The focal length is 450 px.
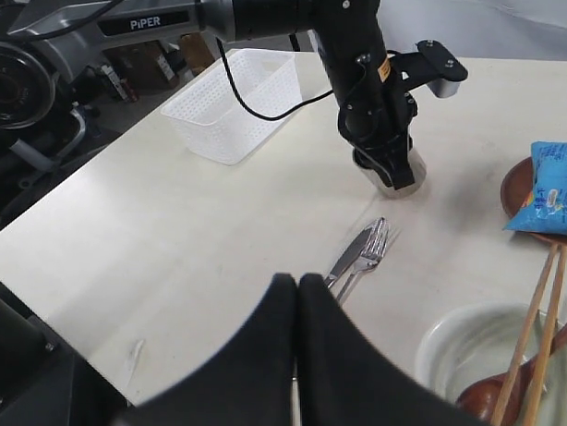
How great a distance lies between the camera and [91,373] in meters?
0.554

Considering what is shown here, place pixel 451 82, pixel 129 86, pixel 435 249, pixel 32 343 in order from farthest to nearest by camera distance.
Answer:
pixel 129 86 > pixel 32 343 > pixel 435 249 > pixel 451 82

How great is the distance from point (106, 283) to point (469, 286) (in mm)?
469

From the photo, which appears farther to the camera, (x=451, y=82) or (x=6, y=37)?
(x=451, y=82)

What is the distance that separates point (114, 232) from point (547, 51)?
948 mm

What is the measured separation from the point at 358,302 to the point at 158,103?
260.7cm

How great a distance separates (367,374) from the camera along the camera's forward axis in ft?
0.237

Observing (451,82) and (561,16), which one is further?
(561,16)

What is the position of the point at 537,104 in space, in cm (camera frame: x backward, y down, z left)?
(-61.3, -14.6, -34.4)

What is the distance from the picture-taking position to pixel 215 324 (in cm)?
52.8

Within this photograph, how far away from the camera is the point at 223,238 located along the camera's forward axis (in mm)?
628

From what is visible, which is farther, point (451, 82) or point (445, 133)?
point (445, 133)

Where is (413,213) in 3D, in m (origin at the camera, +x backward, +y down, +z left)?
(-0.550, 0.001, -0.156)

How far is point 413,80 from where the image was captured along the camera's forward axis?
1.448ft

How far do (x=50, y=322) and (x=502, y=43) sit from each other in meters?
1.039

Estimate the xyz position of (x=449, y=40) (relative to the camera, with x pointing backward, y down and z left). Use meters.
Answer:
(-1.077, -0.413, -0.396)

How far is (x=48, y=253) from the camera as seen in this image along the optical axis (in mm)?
739

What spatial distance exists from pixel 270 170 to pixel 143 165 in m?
0.273

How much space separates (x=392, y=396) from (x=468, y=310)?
1.153 ft

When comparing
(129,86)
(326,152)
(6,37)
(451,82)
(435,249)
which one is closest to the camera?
(6,37)

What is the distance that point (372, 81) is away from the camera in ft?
1.381

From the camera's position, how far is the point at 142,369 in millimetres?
520

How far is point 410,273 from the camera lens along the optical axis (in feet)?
1.614
